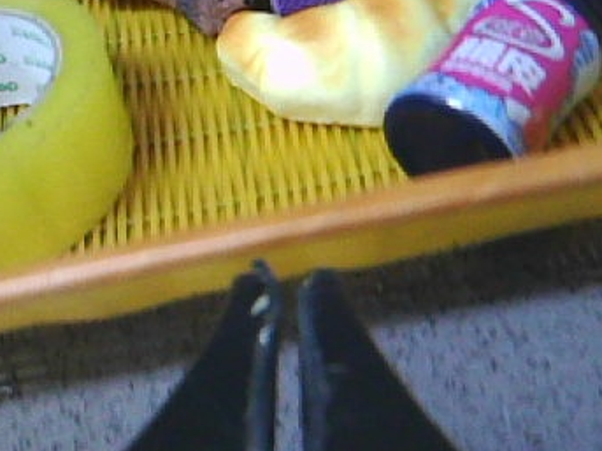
Looking at the image, are the gripper's fingertips to the left or to the right of the yellow tape roll near x=2, y=200?
(A) left (B) right

B

Would you say the bread-like roll near x=330, y=64 is to the right of my fingertips?
(A) No (B) Yes

B

To get the yellow tape roll near x=2, y=200 onto the bread-like roll near x=330, y=64, is the required image direction down or up?
(A) up (B) down

A

